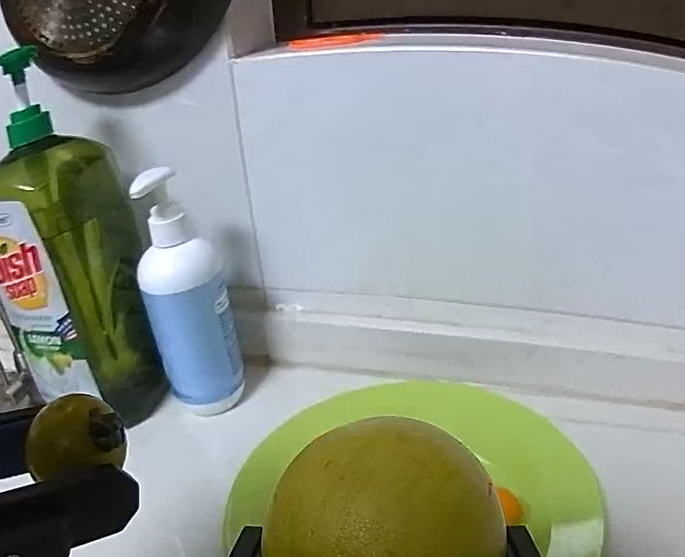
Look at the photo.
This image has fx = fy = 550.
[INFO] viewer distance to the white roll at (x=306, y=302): White roll not visible
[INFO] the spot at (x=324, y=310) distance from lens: 442 millimeters
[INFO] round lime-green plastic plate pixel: (x=564, y=536)
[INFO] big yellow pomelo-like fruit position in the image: (x=385, y=536)
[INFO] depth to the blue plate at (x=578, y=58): Not in view
